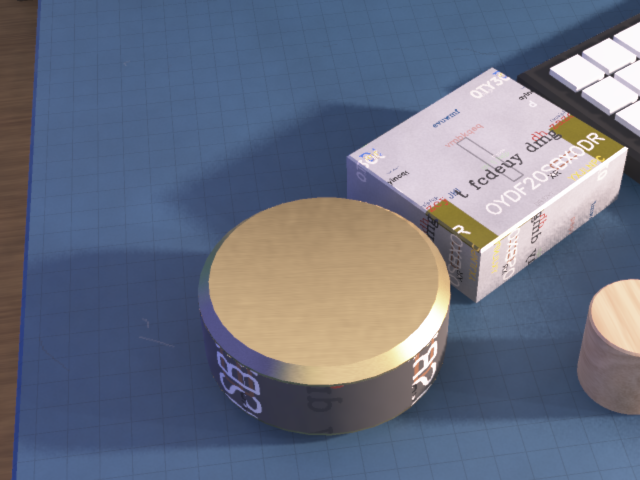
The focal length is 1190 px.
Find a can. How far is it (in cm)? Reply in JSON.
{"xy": [325, 315], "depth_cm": 38.5}
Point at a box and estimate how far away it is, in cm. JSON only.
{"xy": [489, 177], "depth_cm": 44.0}
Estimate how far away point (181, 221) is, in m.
0.47
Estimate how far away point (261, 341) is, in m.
0.38
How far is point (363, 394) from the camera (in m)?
0.38
